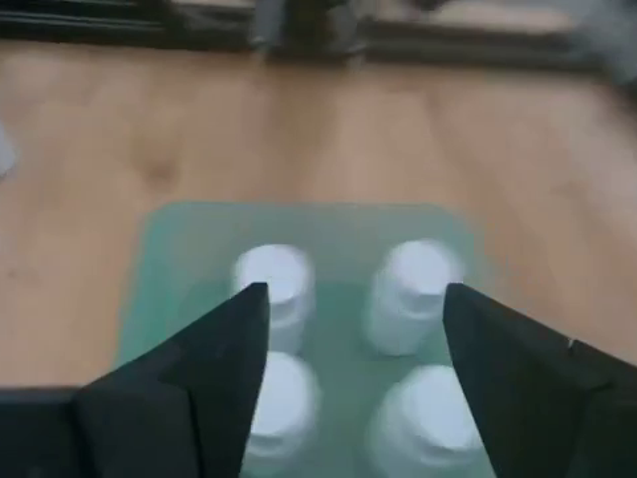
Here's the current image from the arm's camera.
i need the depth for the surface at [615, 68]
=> The depth is 20.1 in.
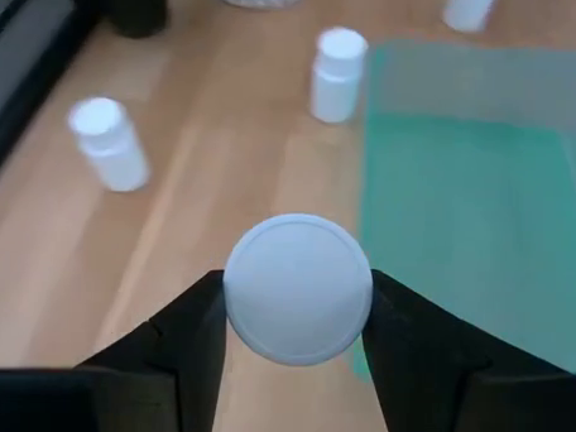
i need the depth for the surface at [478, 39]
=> The depth is 17.0 in.
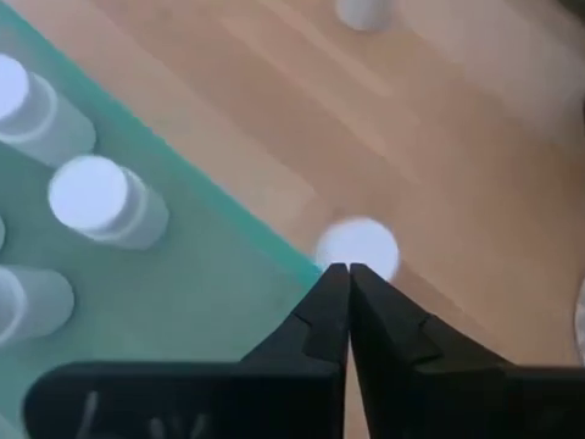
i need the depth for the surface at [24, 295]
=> The depth is 7.8 in.
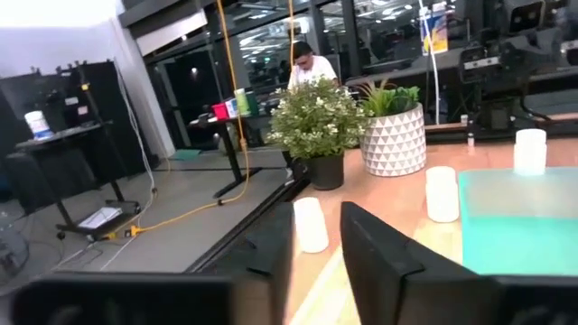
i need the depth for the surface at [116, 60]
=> The depth is 169.7 in.
